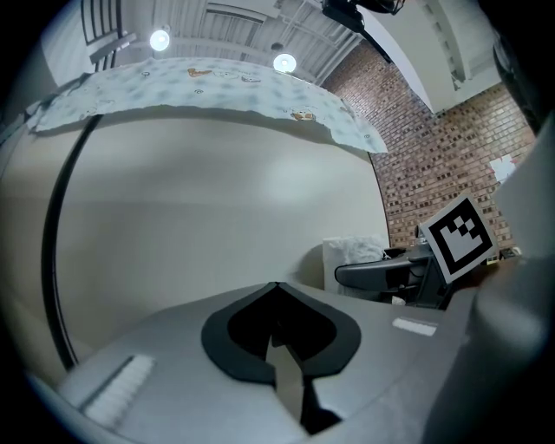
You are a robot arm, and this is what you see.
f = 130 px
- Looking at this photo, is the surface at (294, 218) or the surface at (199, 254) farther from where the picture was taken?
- The surface at (294, 218)
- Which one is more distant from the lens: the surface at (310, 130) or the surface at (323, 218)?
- The surface at (310, 130)
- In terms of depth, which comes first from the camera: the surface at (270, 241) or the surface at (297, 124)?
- The surface at (270, 241)
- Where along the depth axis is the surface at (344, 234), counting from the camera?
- About 274 millimeters
